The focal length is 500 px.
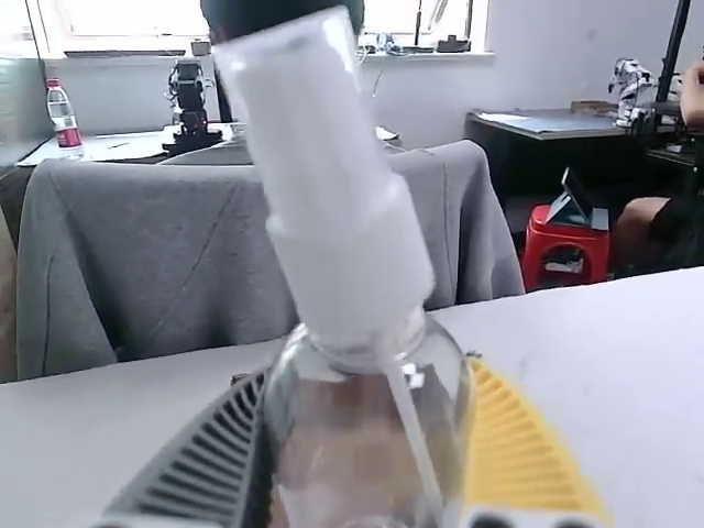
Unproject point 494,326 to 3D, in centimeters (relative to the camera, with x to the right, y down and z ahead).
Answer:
(16.2, 6.9, 57.2)

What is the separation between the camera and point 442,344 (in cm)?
14.1

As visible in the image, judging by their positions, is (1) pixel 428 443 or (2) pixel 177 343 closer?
(1) pixel 428 443

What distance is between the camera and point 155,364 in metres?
0.50

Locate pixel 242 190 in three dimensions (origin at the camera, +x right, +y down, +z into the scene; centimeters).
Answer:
(-11.8, -8.0, 52.9)

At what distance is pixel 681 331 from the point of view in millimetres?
531

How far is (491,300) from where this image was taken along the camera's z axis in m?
0.63

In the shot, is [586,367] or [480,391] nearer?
[480,391]

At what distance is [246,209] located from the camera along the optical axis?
53.8 cm

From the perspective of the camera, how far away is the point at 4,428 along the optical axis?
1.386 feet

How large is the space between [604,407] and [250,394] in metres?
0.39

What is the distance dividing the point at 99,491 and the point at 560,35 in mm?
2554

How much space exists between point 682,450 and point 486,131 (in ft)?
6.47

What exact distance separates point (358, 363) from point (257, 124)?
66 mm

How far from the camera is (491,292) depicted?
0.65 meters

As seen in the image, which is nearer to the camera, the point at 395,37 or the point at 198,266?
the point at 198,266

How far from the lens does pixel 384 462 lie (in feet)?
0.44
